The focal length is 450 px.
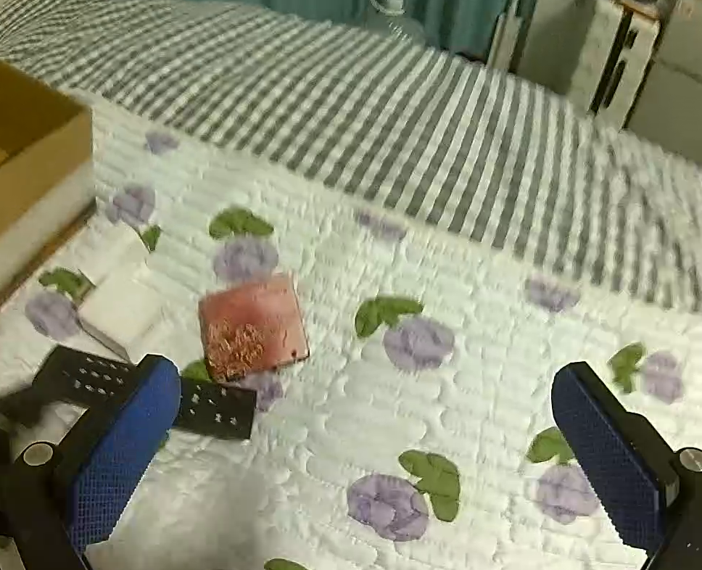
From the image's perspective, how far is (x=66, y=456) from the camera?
68 millimetres

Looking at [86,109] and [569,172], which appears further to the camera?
[569,172]

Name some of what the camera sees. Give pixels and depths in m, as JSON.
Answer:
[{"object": "red packet", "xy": [253, 325], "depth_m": 0.302}, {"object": "white box", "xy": [122, 303], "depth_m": 0.289}, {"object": "grey checked blanket", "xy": [369, 107], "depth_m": 0.407}, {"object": "remote", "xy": [217, 405], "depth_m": 0.264}, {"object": "flowered quilt", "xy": [442, 397], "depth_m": 0.276}]

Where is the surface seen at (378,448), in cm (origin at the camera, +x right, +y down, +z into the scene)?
(1.6, 9.8, 25.4)

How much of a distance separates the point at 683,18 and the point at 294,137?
5.172ft

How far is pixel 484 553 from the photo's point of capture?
8.37 inches

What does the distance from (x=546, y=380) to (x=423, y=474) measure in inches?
4.28

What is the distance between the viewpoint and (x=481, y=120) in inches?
16.10

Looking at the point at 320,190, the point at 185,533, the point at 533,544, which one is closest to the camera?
the point at 185,533

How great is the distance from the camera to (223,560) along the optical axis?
18.8cm

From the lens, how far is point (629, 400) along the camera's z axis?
0.27 metres

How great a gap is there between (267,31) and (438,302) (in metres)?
0.42

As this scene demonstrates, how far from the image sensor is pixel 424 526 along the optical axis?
22.3 cm

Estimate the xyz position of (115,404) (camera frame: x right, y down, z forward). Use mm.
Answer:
(-51, 27, 86)

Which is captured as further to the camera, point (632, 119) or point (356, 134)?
point (632, 119)

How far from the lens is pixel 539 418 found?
265 millimetres

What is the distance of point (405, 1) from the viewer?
191.2 centimetres

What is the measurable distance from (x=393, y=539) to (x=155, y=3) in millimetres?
795
